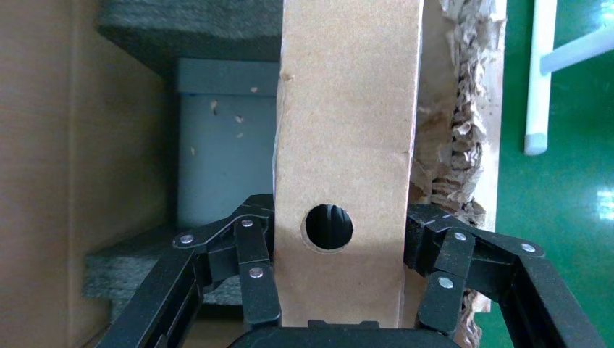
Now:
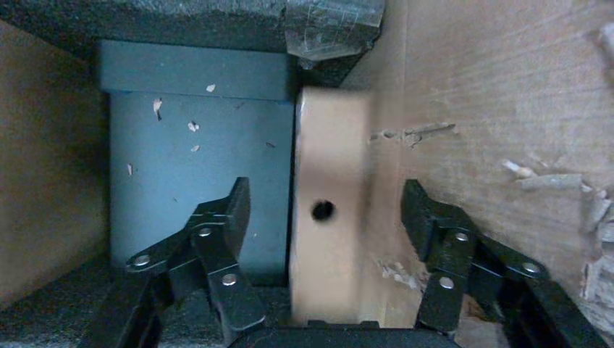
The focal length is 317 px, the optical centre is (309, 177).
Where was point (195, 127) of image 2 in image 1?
[241, 119]
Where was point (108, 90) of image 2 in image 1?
[181, 93]
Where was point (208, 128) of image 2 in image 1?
[251, 120]
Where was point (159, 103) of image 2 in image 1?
[215, 103]
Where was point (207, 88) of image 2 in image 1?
[251, 90]
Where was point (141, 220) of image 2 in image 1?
[200, 189]
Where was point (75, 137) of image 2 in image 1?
[154, 128]
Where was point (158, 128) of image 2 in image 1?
[213, 121]
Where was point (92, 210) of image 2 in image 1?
[161, 185]
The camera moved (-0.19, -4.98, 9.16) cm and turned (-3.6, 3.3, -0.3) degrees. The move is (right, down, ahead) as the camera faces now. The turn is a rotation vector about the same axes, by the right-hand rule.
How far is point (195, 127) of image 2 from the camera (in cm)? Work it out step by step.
Same point in image 1: (241, 119)
Lens distortion: small
With the camera's turn undone = (241, 119) rotated by (3.6, -3.3, 0.3) degrees = (221, 97)
Disparity in y = 97 - 127 = -30 px
Pixels from centre = 97 - 177 = -80 px
Depth = (focal length × move down - pixels from centre × move ahead) / disparity = (317 × (-4.98) - (-80) × 9.16) / (-30) = (-1578.66 - (-732.8)) / (-30) = -845.86 / (-30) = 28.2 cm
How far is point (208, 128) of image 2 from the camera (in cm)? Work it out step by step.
Same point in image 1: (251, 120)
Lens distortion: small
With the camera's turn undone = (251, 120) rotated by (3.6, -3.3, 0.3) degrees = (231, 98)
Disparity in y = 98 - 128 = -30 px
Pixels from centre = 98 - 177 = -79 px
Depth = (focal length × move down - pixels from centre × move ahead) / disparity = (317 × (-4.98) - (-79) × 9.16) / (-30) = (-1578.66 - (-723.64)) / (-30) = -855.02 / (-30) = 28.5 cm
